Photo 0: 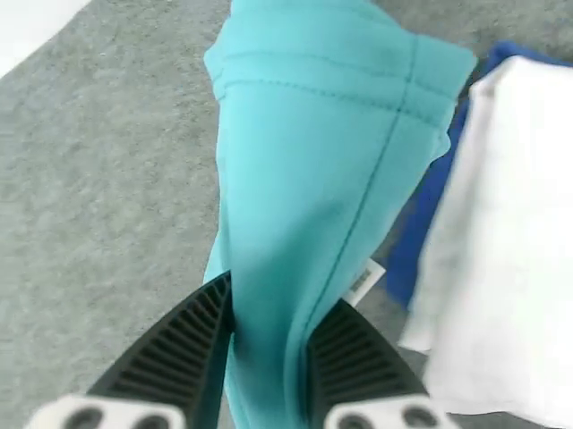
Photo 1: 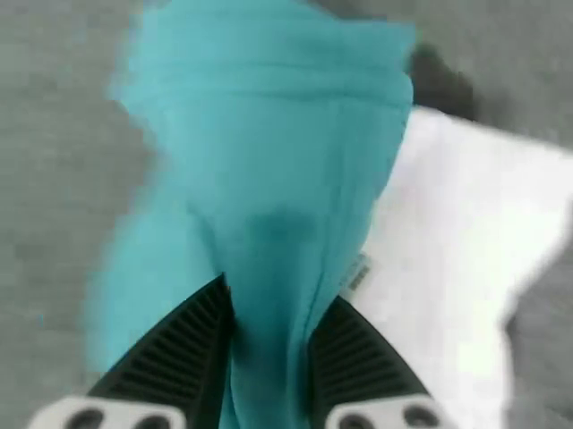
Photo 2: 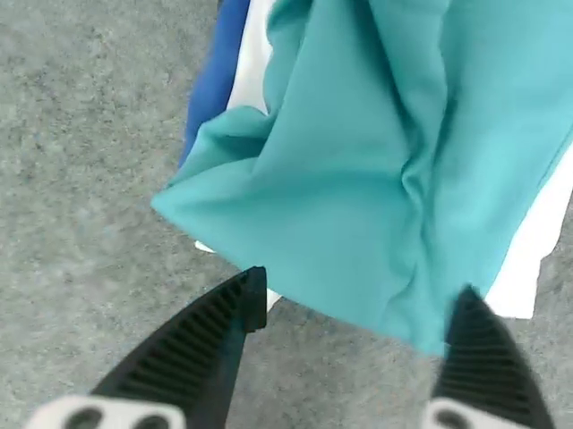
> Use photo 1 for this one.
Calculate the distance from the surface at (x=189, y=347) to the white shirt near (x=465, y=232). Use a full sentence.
In the real scene, the surface at (x=189, y=347) and the white shirt near (x=465, y=232) are separated by 126 millimetres, point to point.
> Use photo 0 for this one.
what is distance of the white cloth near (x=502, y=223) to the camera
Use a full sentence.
The white cloth near (x=502, y=223) has a depth from the camera of 191 millimetres.
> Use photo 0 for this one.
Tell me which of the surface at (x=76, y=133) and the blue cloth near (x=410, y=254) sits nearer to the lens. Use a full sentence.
Comparing the surface at (x=76, y=133) with the blue cloth near (x=410, y=254), the nearer to the camera is the blue cloth near (x=410, y=254).
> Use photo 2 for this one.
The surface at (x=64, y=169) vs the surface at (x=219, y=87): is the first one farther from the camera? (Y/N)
Y
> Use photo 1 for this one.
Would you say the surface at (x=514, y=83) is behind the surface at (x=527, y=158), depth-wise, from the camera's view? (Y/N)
Y
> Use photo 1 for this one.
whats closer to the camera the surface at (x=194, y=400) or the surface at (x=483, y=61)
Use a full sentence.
Between the surface at (x=194, y=400) and the surface at (x=483, y=61), the one that comes first in depth is the surface at (x=194, y=400).
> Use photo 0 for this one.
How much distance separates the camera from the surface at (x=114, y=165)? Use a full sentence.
From where the picture was taken, the surface at (x=114, y=165) is about 310 millimetres away.
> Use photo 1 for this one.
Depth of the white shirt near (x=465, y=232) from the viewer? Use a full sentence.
The white shirt near (x=465, y=232) has a depth from the camera of 172 millimetres.
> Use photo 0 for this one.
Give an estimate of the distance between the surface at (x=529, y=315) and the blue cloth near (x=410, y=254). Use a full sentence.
The segment joining the surface at (x=529, y=315) and the blue cloth near (x=410, y=254) has a length of 68 millimetres.
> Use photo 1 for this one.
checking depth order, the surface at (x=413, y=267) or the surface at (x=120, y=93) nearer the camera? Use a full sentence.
In the depth comparison of the surface at (x=413, y=267) and the surface at (x=120, y=93), the closer one is the surface at (x=413, y=267).
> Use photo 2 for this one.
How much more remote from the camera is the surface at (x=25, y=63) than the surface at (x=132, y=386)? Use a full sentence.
Relative to the surface at (x=132, y=386), the surface at (x=25, y=63) is further back by 132 millimetres.
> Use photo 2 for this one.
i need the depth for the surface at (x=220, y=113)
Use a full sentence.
From where the picture was taken, the surface at (x=220, y=113) is about 189 millimetres away.
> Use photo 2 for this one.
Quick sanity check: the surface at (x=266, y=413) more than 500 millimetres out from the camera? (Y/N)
N
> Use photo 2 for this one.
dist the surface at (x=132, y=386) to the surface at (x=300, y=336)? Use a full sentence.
The distance from the surface at (x=132, y=386) to the surface at (x=300, y=336) is 174 millimetres.
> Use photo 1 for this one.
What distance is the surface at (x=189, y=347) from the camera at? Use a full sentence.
The surface at (x=189, y=347) is at a depth of 94 millimetres.
